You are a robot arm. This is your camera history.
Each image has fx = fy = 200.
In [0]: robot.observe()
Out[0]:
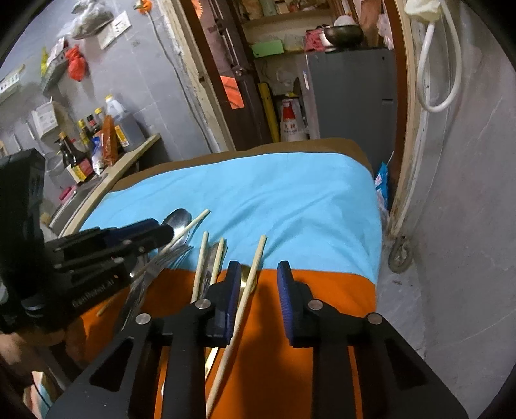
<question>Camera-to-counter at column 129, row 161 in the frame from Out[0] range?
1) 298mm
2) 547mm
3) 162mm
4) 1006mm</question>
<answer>2</answer>
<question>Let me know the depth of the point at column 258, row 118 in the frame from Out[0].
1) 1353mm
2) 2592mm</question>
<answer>1</answer>
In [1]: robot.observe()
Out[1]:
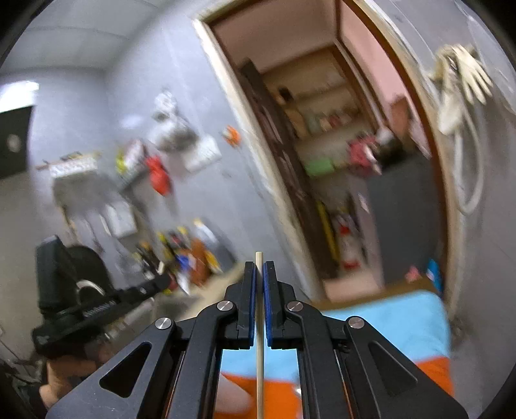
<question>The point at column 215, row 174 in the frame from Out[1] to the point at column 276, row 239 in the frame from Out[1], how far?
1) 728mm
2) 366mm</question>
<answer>2</answer>
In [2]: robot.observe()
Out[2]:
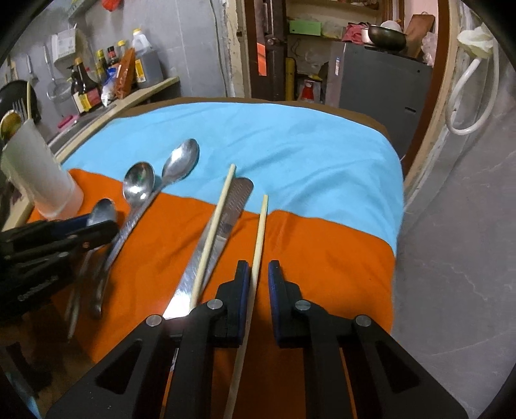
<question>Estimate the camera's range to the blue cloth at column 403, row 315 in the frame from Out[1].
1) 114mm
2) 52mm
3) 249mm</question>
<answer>3</answer>
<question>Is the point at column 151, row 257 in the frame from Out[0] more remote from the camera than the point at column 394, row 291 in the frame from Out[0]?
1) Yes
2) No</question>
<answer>2</answer>
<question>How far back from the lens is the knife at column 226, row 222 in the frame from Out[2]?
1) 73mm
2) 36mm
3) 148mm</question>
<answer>3</answer>
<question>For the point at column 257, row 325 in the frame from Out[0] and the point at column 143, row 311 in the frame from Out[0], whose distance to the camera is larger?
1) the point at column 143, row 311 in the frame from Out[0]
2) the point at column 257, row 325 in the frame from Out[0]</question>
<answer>1</answer>
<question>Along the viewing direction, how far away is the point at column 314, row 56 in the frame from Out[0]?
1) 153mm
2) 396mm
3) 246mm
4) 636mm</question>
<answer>4</answer>
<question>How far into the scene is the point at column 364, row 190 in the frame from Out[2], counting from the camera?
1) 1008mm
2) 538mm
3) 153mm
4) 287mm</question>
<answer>3</answer>
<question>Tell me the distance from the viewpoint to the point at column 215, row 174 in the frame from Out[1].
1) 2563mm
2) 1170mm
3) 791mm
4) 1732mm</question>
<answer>3</answer>
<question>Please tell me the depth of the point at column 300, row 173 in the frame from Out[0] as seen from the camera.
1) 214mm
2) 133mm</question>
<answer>1</answer>
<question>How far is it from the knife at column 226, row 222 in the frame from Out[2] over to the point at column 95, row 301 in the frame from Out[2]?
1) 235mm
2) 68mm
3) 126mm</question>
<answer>3</answer>
